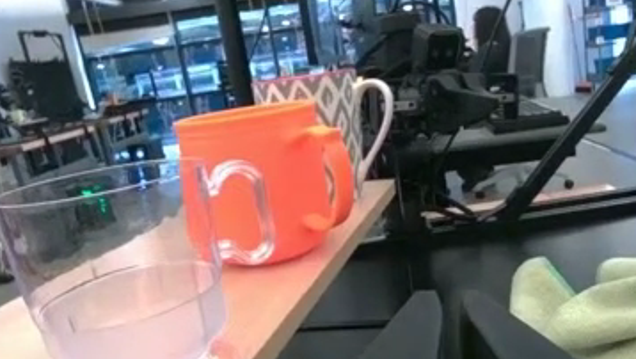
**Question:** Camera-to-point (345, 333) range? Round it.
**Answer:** 0.57 m.

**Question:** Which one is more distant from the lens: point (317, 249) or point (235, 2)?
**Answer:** Point (235, 2).

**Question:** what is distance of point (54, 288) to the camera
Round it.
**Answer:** 0.21 m.

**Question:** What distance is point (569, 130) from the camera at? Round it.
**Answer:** 0.76 m.

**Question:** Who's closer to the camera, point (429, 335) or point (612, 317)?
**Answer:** Point (429, 335).

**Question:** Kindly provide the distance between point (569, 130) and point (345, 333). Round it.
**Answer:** 0.43 m.

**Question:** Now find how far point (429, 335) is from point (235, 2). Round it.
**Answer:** 1.34 m.

